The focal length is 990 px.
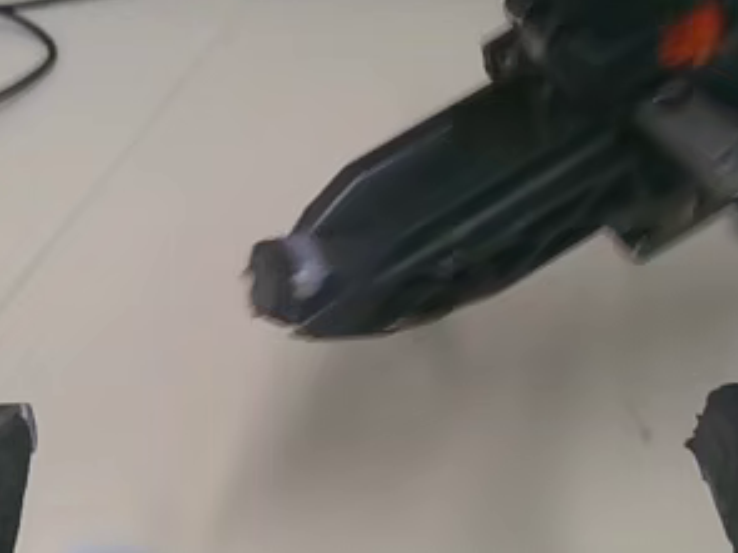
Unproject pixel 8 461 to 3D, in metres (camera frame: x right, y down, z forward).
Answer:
(-0.035, 0.018, 0.092)

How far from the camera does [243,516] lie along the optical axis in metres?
0.275

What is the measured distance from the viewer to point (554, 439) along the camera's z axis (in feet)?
0.963

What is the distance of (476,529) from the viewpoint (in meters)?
0.271

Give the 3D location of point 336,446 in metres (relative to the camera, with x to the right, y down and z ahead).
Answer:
(-0.010, 0.051, 0.294)

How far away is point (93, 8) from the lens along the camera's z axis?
0.566m

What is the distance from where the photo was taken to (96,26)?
546 mm

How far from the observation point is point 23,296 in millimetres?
361

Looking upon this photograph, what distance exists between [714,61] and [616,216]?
0.123 ft

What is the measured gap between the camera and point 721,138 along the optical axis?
205 mm

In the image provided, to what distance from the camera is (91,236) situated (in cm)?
39.0

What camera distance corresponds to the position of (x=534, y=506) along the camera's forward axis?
27.6 cm

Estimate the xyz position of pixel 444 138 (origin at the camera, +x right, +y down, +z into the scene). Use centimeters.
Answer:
(1.5, -2.8, 21.0)
